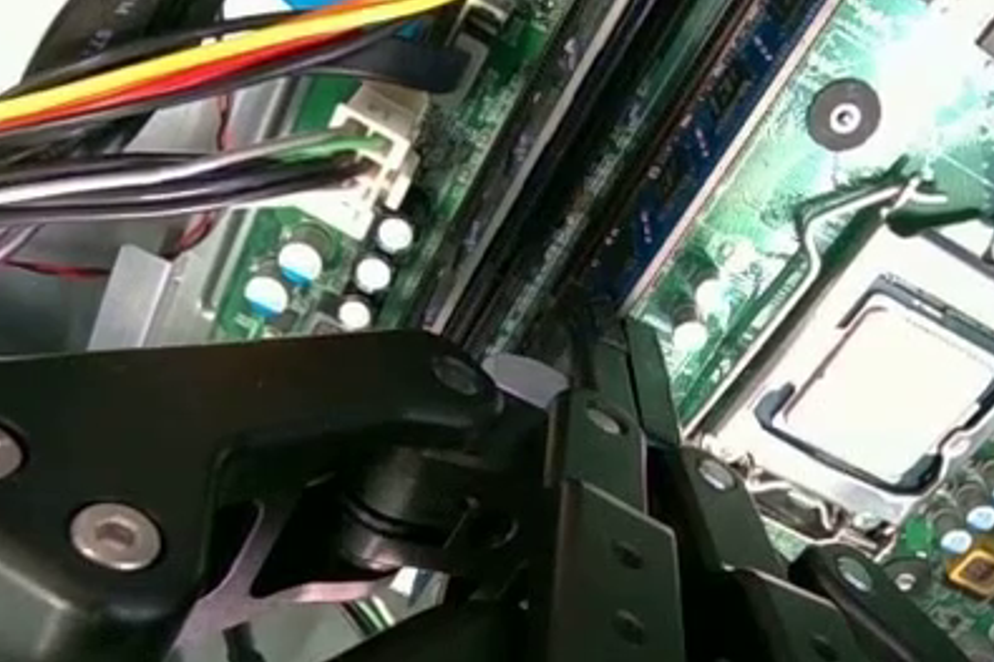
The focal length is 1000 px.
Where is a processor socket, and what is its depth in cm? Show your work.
Position in the image: (912, 346)
Endpoints: (799, 489), (990, 249)
Span in the image = sqrt((990 - 799)**2 + (489 - 249)**2) = 307 px
Actual span ~ 5.7 cm
Distance from the camera = focal length * actual span / span in the image = 1000 * 5.7 / 307 = 18.6 cm
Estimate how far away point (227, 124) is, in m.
0.173
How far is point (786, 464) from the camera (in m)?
0.196
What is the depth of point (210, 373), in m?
0.098
